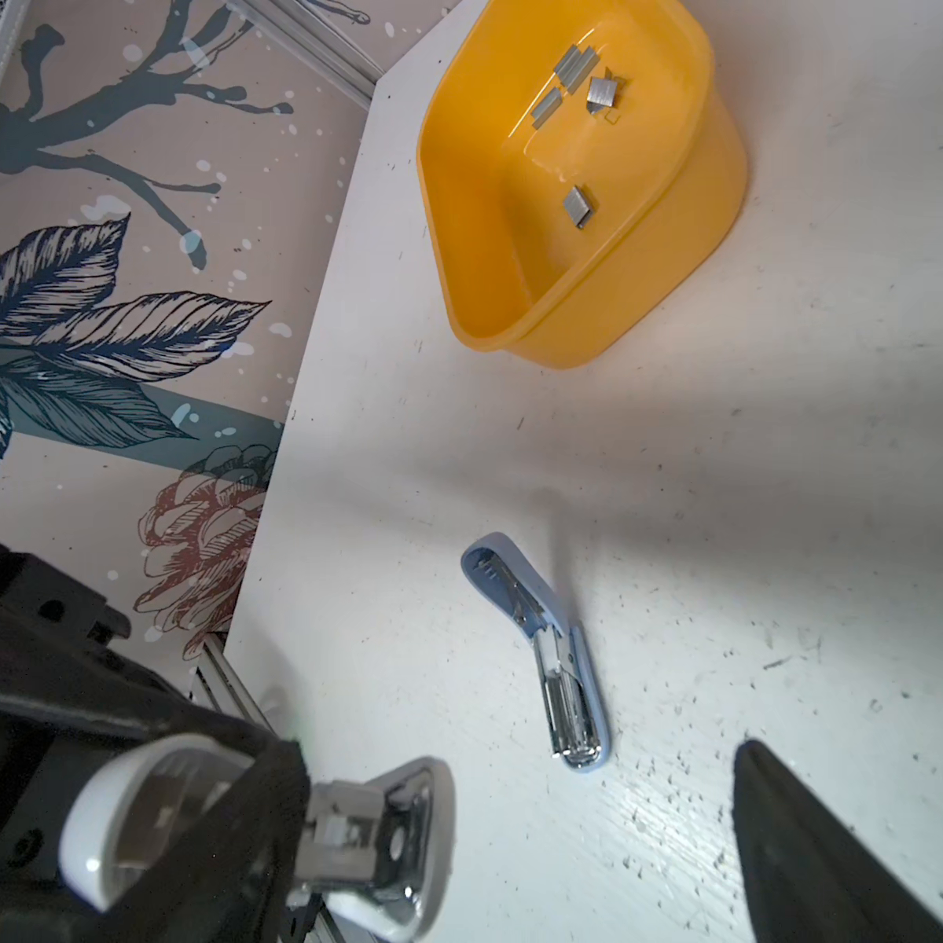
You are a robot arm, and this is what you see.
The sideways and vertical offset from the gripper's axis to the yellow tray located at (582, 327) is 0.034 m right and 0.026 m up.
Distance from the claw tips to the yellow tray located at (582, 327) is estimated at 0.204 m.
